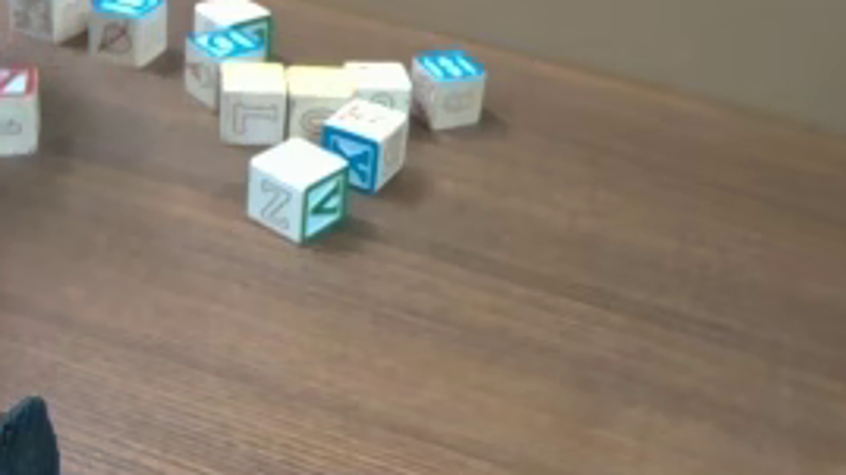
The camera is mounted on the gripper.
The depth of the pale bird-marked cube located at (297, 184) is 16.5 inches.
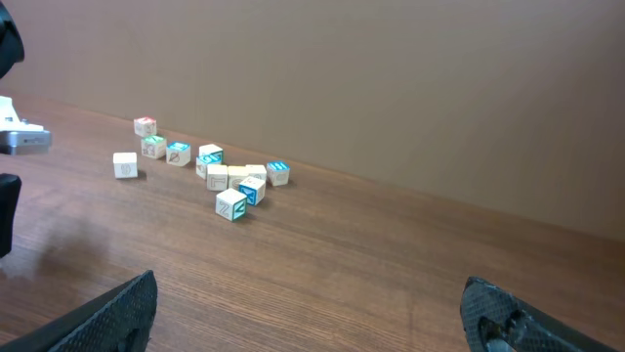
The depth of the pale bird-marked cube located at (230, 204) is 16.5 inches.
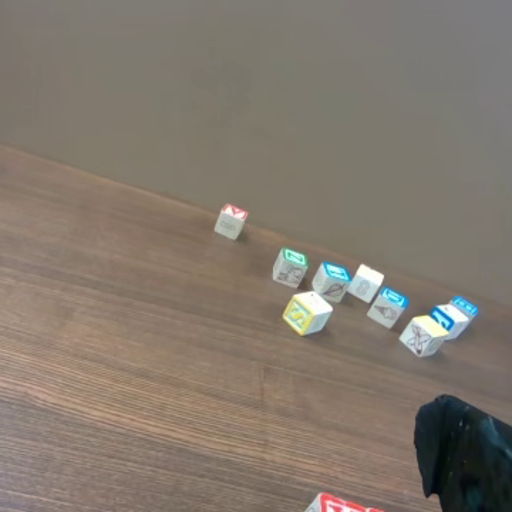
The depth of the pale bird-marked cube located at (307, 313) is 17.2 inches.
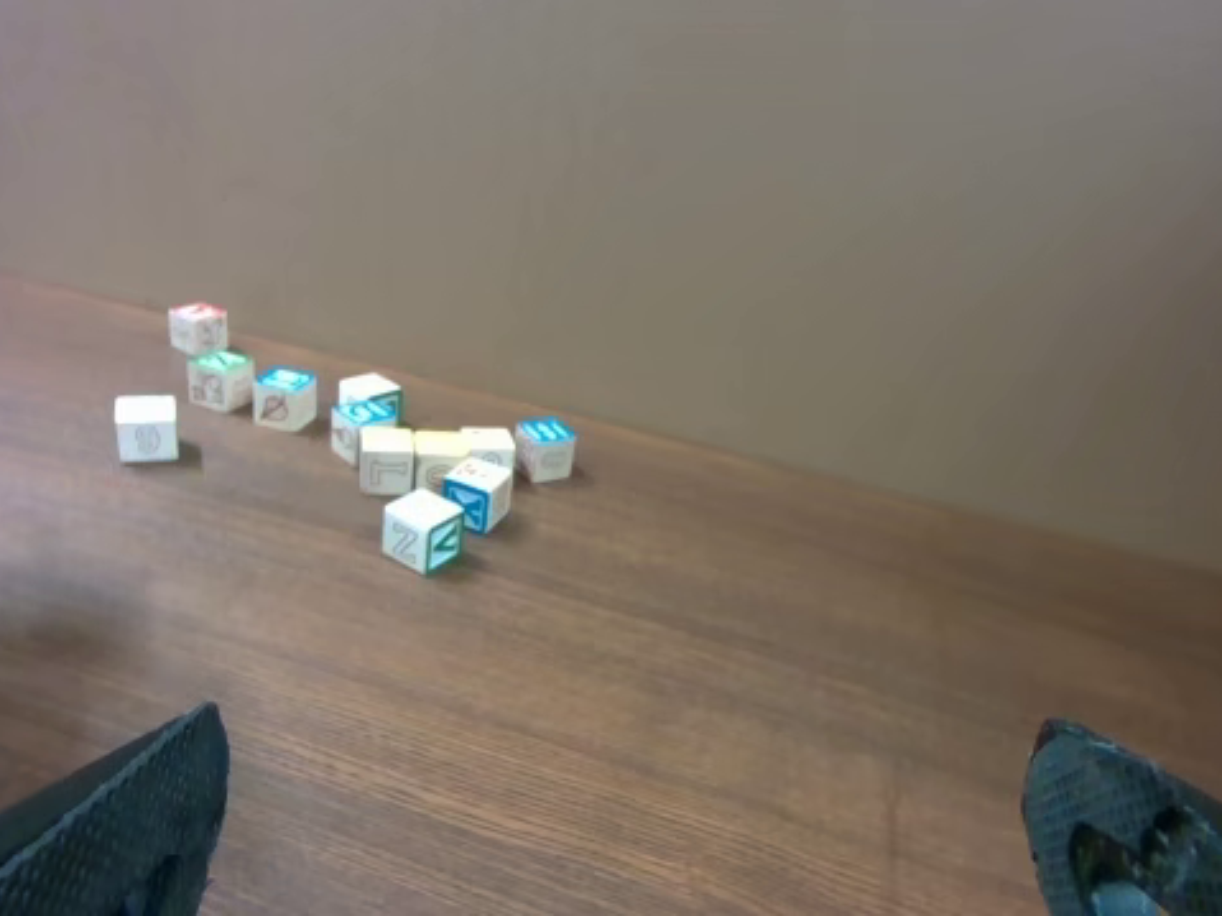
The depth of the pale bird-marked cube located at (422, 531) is 16.5 inches.
